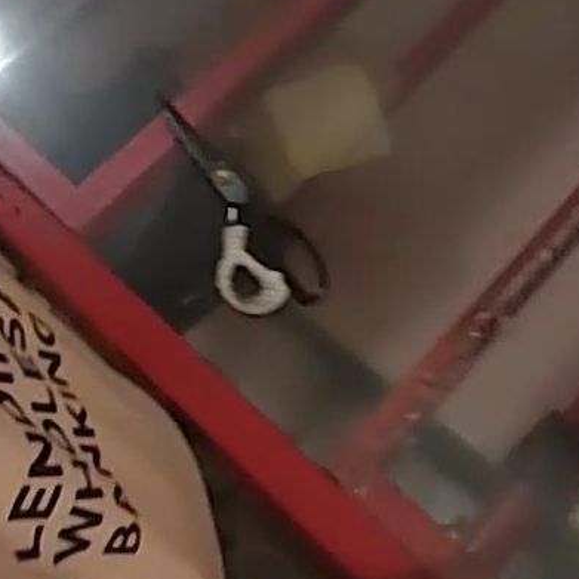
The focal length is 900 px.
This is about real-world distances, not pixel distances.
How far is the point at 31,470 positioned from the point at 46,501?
20 mm

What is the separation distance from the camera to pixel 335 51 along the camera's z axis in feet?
3.71

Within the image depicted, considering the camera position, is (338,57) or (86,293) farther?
(338,57)

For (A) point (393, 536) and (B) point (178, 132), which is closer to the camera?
(A) point (393, 536)

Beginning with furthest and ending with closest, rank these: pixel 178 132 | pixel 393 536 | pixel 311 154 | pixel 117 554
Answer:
pixel 311 154
pixel 178 132
pixel 393 536
pixel 117 554

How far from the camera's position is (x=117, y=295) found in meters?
0.72

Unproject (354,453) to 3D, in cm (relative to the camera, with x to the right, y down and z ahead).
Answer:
(4.9, 12.3, 68.6)

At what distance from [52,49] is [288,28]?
50.8 centimetres

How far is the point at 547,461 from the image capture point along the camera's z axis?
902 mm

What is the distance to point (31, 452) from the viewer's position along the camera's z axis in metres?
0.35

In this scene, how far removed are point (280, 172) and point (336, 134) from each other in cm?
8.6

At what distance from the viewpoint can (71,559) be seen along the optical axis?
38.8 cm

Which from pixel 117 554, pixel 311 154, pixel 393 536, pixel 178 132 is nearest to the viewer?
pixel 117 554

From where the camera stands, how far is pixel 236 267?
2.382 ft

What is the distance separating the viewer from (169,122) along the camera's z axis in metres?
0.78

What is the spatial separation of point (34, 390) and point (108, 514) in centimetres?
6.3

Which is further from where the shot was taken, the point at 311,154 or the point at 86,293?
the point at 311,154

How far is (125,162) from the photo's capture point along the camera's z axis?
78.1 cm

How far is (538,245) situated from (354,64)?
490 mm

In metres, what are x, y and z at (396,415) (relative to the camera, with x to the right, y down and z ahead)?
(0.080, 0.094, 0.686)

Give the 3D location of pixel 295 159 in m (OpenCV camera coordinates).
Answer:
(0.008, -0.164, 1.132)

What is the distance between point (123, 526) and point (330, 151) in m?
0.78

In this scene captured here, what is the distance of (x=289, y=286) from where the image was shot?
71.9 cm
